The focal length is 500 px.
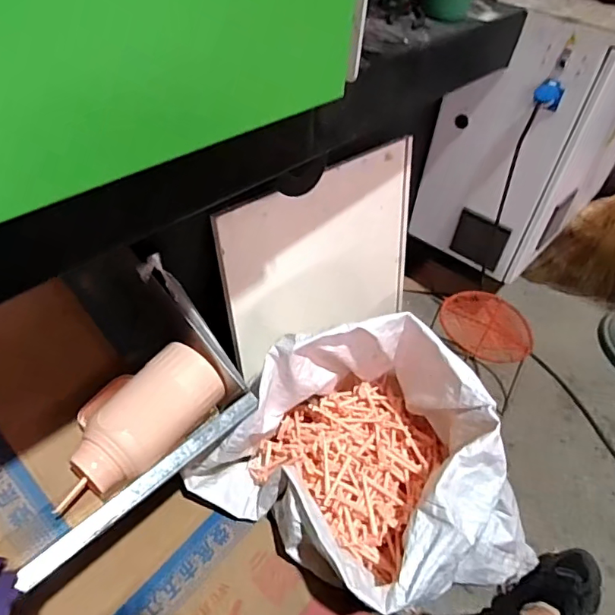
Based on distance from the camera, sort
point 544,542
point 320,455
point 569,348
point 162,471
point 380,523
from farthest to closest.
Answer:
point 569,348, point 544,542, point 320,455, point 380,523, point 162,471

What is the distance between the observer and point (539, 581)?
3.120 ft

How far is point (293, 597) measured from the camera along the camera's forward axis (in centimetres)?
83.1

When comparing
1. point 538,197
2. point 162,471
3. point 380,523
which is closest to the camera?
point 162,471

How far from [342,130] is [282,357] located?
0.368 meters

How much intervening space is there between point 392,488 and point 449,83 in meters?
0.826

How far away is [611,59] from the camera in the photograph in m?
0.995

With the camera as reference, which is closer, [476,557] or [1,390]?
[1,390]

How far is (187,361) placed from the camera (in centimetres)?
84.1

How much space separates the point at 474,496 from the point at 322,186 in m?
0.614

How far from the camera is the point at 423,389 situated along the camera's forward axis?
2.837 ft

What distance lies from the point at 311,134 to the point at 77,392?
0.573 meters

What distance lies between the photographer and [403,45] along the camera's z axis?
79.1 centimetres

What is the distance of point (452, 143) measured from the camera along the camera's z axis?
1.301 metres

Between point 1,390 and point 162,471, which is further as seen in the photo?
point 1,390

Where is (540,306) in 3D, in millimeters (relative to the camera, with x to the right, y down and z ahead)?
(754, -4, 1609)

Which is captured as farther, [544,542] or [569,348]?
[569,348]

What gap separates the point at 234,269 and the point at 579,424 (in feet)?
3.323

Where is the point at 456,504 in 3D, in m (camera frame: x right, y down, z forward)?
(0.219, 0.289, 0.729)

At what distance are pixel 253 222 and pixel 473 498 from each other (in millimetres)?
584

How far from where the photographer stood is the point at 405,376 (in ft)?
3.011

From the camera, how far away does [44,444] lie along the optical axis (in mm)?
808

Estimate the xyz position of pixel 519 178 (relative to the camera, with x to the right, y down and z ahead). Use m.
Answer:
(0.507, -0.309, 1.187)
